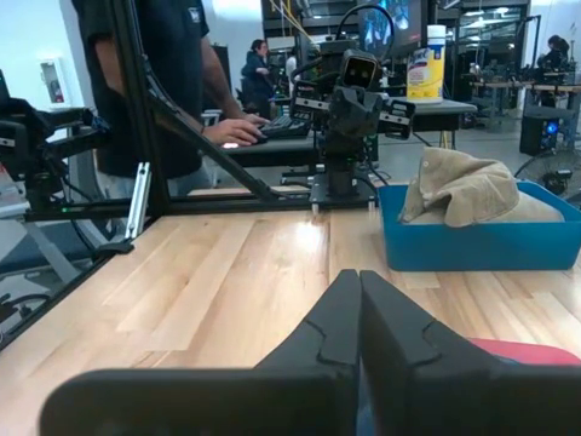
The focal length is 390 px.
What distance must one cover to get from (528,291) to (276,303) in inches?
11.65

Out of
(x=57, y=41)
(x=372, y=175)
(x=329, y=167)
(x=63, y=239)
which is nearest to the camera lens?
(x=329, y=167)

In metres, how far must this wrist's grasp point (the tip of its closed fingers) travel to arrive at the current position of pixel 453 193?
0.38

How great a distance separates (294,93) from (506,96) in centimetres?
588.6

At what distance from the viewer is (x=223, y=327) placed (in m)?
0.43

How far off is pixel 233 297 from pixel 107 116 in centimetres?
60.2

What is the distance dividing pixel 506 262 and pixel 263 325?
31.2cm

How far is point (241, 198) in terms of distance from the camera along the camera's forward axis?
2.725 feet

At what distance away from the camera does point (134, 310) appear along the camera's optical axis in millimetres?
477

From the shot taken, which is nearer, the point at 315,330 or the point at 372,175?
the point at 315,330

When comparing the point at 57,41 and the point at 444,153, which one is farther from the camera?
the point at 57,41

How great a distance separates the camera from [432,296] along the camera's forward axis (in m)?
0.45

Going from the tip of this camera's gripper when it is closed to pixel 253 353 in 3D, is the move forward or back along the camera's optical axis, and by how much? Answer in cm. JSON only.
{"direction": "forward", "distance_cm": 27.6}

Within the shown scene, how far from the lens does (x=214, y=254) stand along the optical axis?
61.0cm

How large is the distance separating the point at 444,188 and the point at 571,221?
0.18m

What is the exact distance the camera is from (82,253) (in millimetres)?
1839

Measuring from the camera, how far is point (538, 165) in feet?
9.13

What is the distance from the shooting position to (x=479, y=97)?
5.67 m

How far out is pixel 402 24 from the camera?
3.724ft

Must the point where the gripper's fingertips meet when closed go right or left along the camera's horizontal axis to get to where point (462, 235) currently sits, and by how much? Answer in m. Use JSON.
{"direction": "right", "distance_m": 0.193}

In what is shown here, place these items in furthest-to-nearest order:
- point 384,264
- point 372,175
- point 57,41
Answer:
point 57,41 > point 372,175 > point 384,264

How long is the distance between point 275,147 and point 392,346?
1.09 meters

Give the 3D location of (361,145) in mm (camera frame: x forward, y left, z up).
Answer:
(726, -134, 134)

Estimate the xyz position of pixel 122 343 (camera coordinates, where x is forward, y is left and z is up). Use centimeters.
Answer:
(41.8, 17.2, -13.0)

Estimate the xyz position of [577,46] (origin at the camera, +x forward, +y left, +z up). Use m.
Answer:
(4.635, -3.635, 2.168)

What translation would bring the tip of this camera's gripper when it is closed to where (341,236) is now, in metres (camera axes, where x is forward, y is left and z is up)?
(0.526, -0.065, -0.011)
